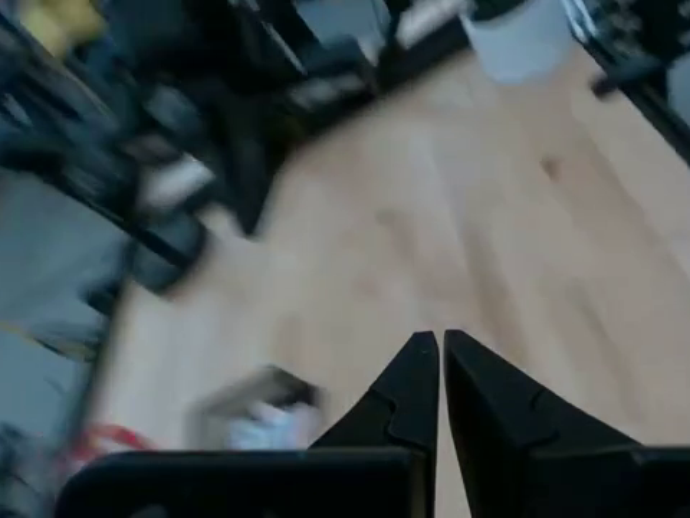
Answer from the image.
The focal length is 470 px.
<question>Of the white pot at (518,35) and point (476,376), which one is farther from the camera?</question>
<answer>I'd go with the white pot at (518,35).</answer>
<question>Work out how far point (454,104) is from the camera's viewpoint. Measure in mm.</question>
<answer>534 mm.</answer>
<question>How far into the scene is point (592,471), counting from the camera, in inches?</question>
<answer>1.5 in or so.</answer>
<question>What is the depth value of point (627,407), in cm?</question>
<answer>Close to 27.1 cm.</answer>
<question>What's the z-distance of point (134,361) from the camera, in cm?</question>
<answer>I'd estimate 63.8 cm.</answer>
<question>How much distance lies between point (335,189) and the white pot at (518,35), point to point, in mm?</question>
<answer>Straight line: 264 mm.</answer>
